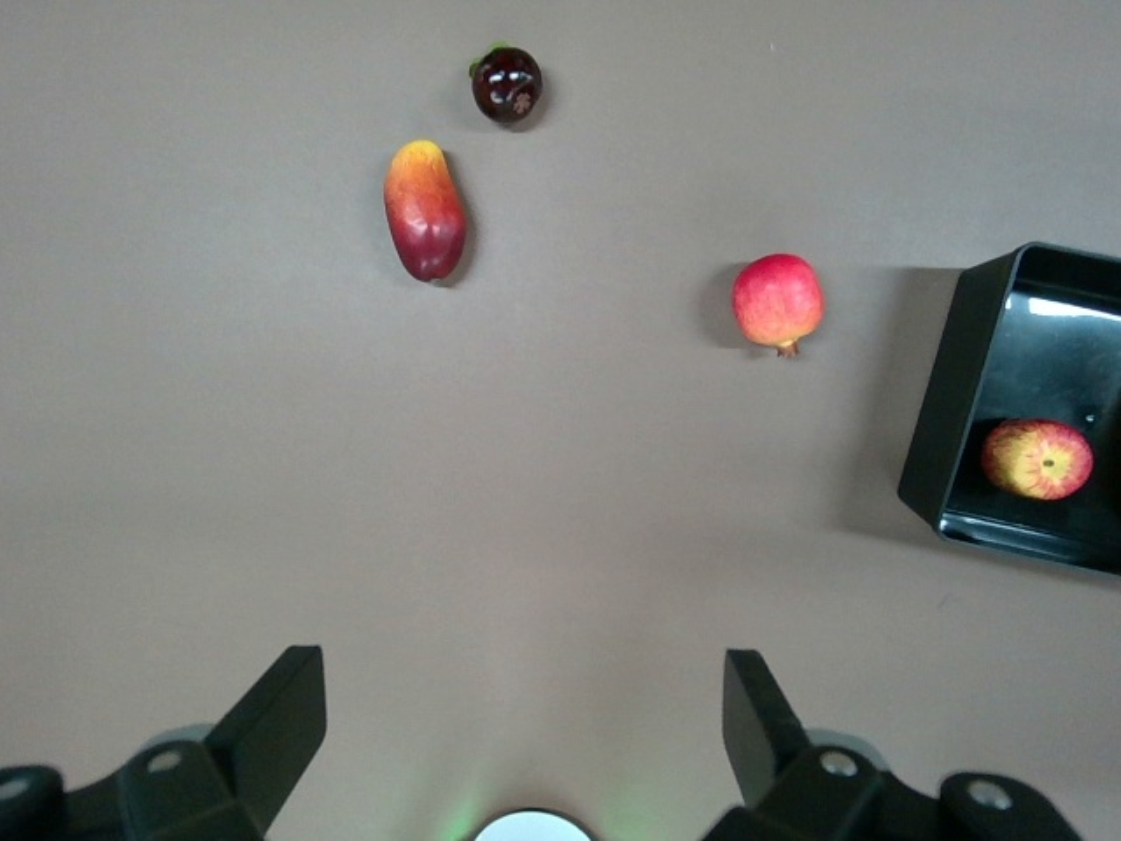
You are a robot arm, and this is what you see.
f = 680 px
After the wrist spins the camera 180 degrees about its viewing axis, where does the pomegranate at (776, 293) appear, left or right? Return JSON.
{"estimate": "left"}

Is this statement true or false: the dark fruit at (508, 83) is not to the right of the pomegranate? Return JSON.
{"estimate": "true"}

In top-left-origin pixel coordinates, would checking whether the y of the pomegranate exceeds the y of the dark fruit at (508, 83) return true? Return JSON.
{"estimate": "yes"}

